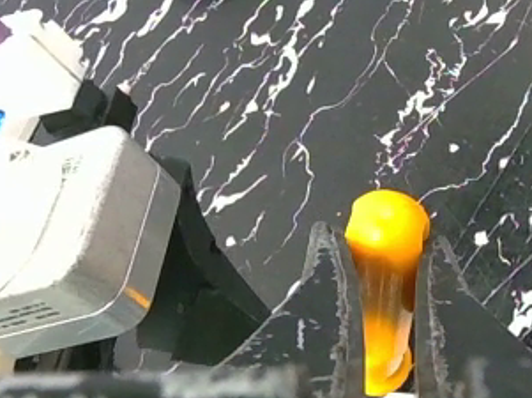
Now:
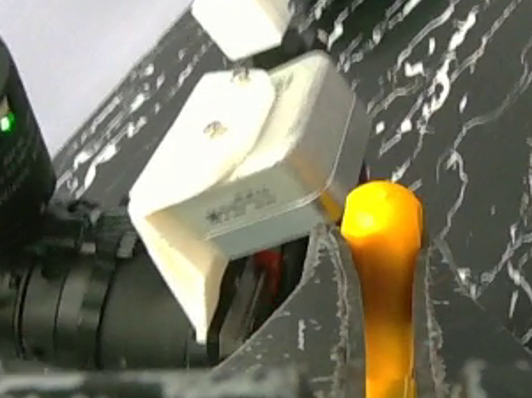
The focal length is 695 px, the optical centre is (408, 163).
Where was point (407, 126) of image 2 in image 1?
[253, 107]
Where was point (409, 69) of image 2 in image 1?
[255, 38]
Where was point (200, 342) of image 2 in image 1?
out of view
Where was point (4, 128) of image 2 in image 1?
out of view
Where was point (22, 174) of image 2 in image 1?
moved
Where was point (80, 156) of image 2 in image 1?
out of view
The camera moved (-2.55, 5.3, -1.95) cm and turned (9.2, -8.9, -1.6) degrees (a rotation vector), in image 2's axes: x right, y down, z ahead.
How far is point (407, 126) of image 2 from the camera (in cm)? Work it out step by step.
Same point in image 1: (253, 107)
Lens distortion: small
Without the rotation = (253, 107) rotated by (-9.2, 8.9, 1.6) degrees = (364, 216)
Shift in y = 216 - 126 = 90 px
Pixels from centre = 216 - 163 = 53 px
Depth = (focal length * move down - pixels from centre * move ahead) / shift = (695 * 5.3 - 53 * (-1.95)) / 90 = (3683.5 - (-103.35)) / 90 = 3786.85 / 90 = 42.1 cm
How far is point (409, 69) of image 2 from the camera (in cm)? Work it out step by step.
Same point in image 1: (255, 38)
Lens distortion: small
Without the rotation = (255, 38) rotated by (-9.2, 8.9, 1.6) degrees = (369, 150)
Shift in y = 150 - 69 = 81 px
Pixels from centre = 150 - 163 = -13 px
Depth = (focal length * move down - pixels from centre * move ahead) / shift = (695 * 5.3 - (-13) * (-1.95)) / 81 = (3683.5 - 25.35) / 81 = 3658.15 / 81 = 45.2 cm
